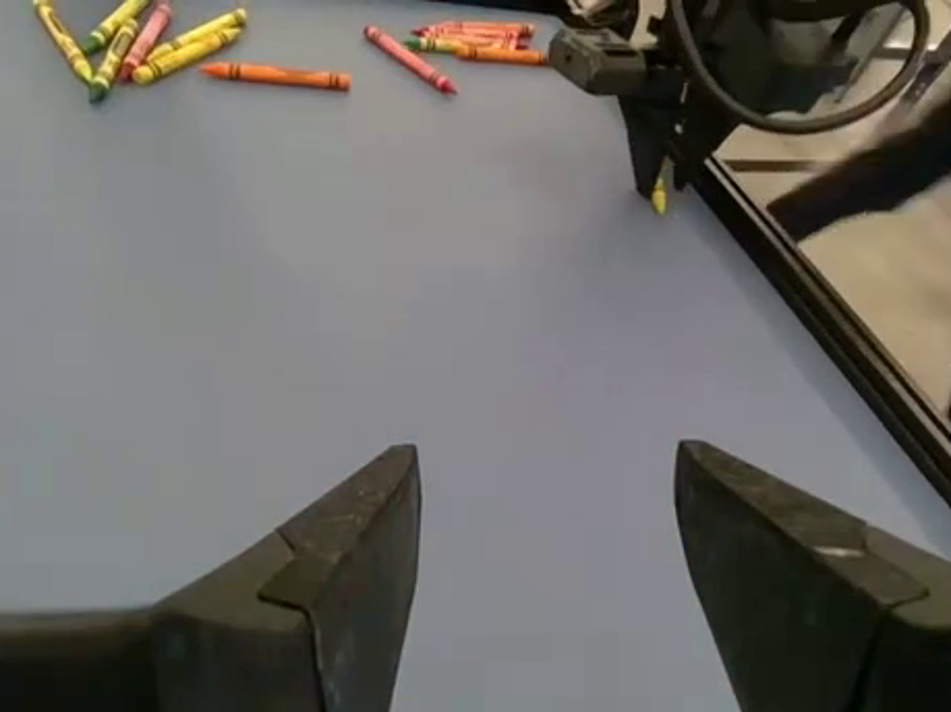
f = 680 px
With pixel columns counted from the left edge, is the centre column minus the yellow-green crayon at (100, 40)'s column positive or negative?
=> positive
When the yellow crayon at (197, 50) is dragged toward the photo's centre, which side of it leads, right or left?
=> right
